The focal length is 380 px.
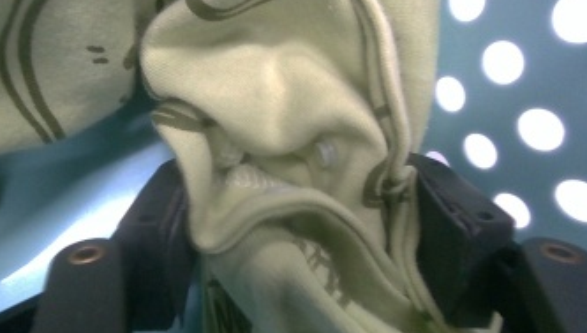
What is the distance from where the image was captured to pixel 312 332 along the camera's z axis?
79mm

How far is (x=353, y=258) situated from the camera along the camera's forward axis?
0.082 meters

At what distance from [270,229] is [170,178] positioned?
0.082 feet

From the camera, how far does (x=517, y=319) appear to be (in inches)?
2.68

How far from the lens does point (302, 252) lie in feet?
0.260

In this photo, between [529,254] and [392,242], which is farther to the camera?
[392,242]

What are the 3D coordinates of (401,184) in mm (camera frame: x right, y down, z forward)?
(23, 4, 85)

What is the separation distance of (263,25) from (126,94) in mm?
33

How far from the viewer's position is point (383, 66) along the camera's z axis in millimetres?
75

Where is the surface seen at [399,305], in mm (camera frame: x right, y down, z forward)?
(22, 29, 83)

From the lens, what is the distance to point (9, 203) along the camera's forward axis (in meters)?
0.087

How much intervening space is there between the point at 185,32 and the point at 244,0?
0.042 feet

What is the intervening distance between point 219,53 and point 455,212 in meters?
0.055

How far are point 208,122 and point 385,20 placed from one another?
0.040 metres

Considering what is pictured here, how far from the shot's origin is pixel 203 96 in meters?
0.075

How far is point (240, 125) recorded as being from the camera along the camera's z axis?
0.249 ft

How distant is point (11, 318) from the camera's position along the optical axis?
57mm

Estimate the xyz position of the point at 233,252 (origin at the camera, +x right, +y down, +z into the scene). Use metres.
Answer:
(-0.013, 0.018, 0.079)

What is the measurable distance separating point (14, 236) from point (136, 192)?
0.122 ft

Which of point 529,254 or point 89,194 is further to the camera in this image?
point 89,194
